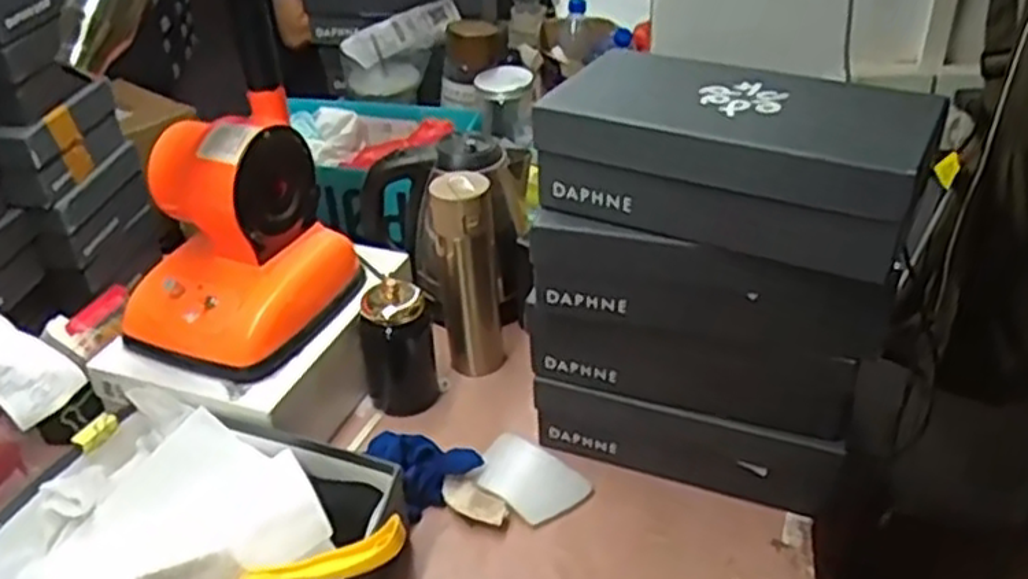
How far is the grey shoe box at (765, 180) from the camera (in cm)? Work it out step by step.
Edge pixels: (532, 115), (922, 191)
Real size ≈ 33.0 cm
Size in pixels = √((922 - 532)² + (191 - 115)²) = 397 px
Focal length ≈ 870 px
Distance from the camera = focal length · real size / size in pixels = 870 · 33.0 / 397 = 72.3 cm
